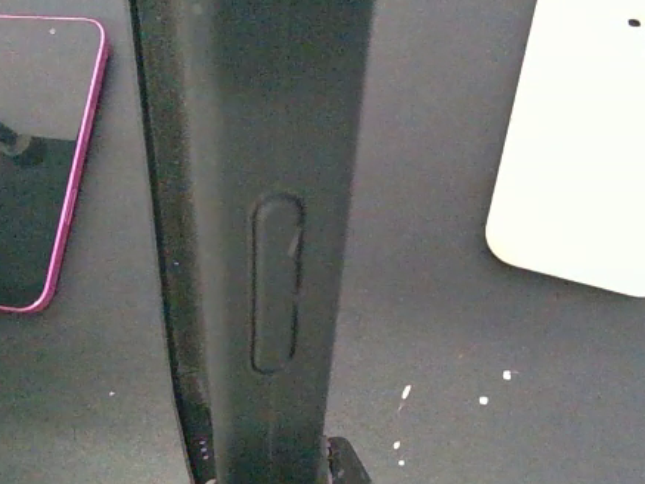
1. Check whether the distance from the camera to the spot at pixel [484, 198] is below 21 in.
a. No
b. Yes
b.
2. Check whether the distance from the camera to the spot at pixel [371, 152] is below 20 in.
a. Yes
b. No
a.
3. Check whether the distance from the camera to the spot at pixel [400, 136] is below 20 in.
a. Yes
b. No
a.
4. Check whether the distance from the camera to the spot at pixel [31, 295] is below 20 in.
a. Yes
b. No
a.
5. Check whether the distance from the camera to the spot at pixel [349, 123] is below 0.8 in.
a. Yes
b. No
b.
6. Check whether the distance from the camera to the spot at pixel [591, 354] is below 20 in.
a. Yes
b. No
a.
